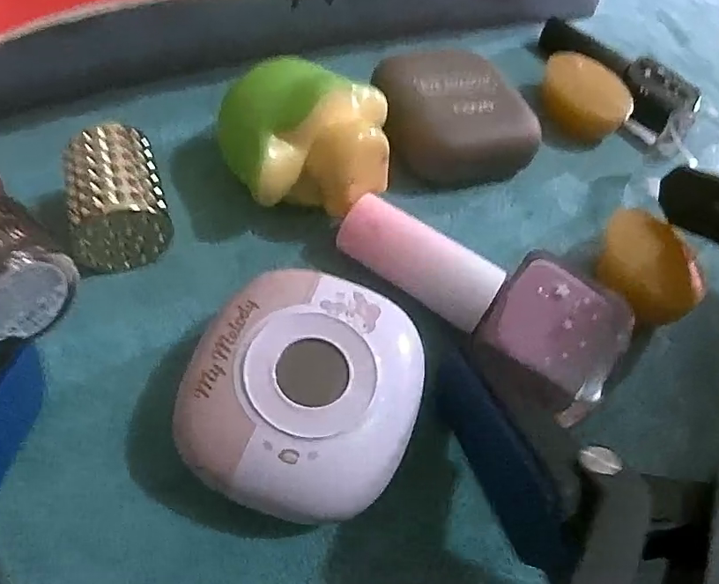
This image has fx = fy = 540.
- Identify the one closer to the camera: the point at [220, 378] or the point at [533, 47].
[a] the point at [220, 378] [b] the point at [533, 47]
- [a]
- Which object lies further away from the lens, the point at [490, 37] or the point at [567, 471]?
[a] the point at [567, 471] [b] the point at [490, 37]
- [b]
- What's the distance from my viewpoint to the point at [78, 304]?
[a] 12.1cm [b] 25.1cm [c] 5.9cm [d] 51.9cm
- [a]
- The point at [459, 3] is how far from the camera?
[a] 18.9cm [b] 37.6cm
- [a]
